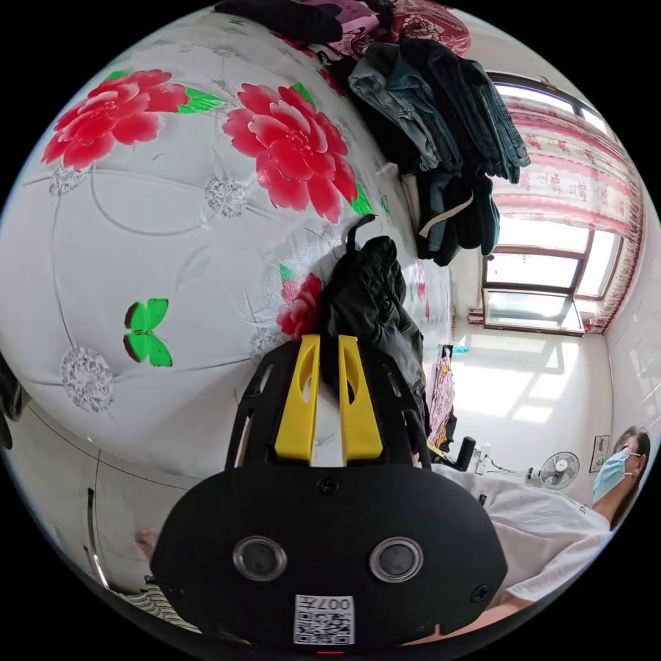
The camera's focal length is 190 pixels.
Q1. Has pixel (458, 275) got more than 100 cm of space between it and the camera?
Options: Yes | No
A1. Yes

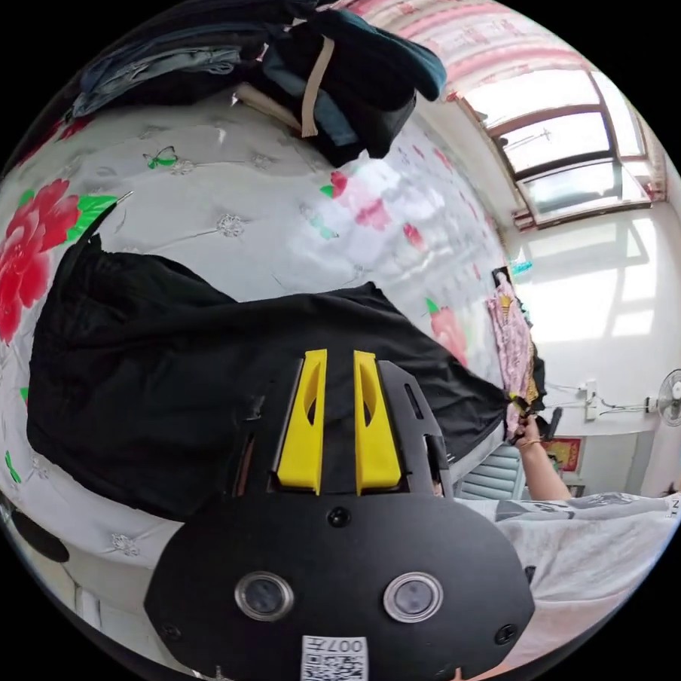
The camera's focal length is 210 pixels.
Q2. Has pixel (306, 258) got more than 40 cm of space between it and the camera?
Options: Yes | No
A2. No

